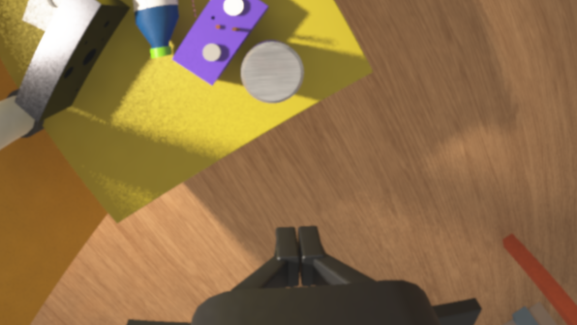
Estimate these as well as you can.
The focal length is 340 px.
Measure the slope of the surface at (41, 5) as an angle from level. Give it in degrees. 0
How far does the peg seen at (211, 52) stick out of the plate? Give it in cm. 1.0
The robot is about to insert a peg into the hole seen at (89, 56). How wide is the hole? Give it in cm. 3.1
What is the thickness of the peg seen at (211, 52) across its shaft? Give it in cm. 2.3
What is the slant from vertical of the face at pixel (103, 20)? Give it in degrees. 1
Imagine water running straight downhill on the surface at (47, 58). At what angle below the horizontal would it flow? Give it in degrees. 0
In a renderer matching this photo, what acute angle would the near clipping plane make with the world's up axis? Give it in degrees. 68
